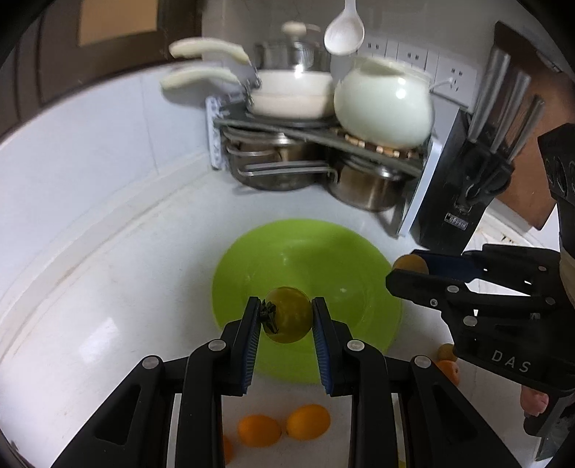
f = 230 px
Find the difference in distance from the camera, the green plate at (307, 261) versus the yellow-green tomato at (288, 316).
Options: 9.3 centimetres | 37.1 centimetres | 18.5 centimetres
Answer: 18.5 centimetres
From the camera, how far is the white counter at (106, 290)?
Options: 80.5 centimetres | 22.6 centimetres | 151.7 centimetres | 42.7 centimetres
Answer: 22.6 centimetres
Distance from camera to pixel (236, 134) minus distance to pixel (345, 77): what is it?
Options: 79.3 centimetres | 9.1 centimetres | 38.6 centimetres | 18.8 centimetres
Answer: 9.1 centimetres
